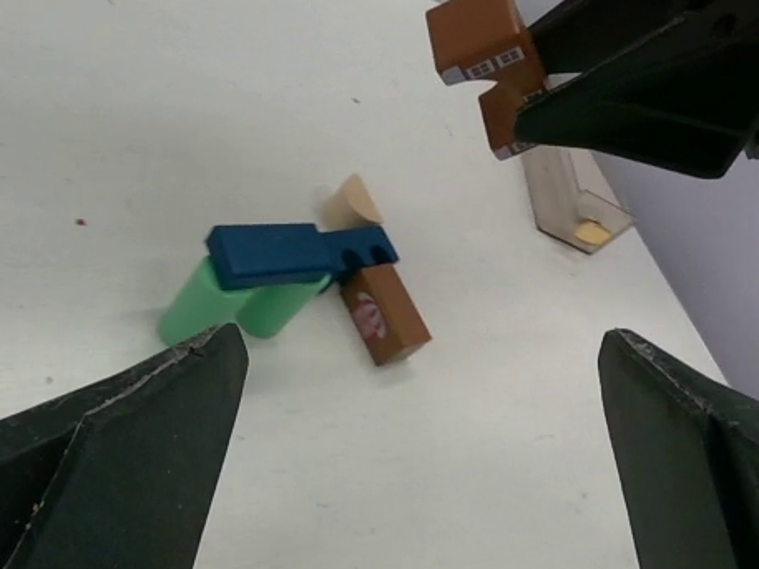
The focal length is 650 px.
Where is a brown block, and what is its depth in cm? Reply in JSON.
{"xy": [386, 319], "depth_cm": 41.6}
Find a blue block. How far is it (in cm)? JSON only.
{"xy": [261, 254], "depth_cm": 31.9}
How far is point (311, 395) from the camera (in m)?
0.385
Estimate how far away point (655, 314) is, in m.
0.719
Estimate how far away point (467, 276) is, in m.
0.543
